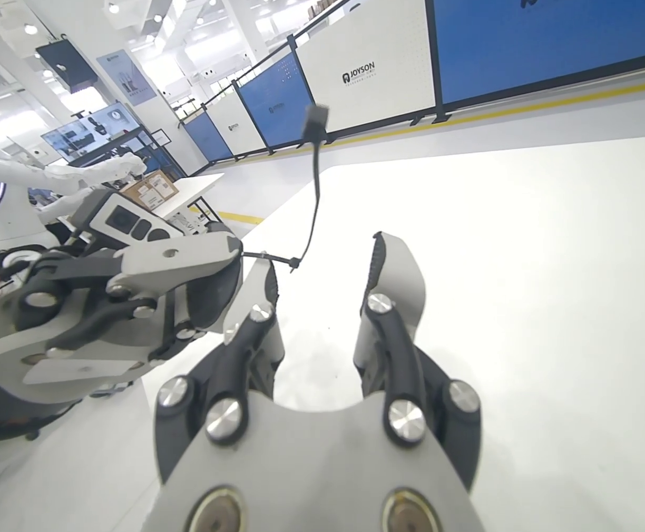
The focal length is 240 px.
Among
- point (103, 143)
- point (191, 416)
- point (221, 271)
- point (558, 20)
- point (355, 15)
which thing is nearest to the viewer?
point (191, 416)

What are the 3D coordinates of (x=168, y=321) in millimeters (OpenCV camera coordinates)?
(-84, 30, 137)

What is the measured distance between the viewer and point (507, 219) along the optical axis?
265mm

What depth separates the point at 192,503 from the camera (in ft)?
0.166

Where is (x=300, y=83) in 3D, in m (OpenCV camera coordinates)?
(-0.234, -2.010, 2.480)

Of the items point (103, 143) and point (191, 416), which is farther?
point (103, 143)

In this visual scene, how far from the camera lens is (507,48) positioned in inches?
56.39

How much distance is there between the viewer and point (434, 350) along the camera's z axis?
0.679 feet

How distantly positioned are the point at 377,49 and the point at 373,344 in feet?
8.524

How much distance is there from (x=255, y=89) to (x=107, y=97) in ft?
7.025

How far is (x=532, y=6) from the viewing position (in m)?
1.251

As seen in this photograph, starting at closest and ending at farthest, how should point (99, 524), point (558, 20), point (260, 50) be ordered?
1. point (99, 524)
2. point (558, 20)
3. point (260, 50)

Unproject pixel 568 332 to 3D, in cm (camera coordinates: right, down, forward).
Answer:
(18.7, 5.0, 17.2)

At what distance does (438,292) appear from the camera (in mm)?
242

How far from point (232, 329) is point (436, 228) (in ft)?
0.974

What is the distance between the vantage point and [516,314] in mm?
195

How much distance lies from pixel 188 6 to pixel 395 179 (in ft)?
18.501

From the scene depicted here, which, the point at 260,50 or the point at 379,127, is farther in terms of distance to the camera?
the point at 260,50

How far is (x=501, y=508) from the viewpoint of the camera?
0.441ft

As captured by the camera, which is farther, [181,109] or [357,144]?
[181,109]

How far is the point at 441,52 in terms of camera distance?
1.630 m

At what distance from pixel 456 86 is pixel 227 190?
2.829 metres

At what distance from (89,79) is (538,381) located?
4926 millimetres
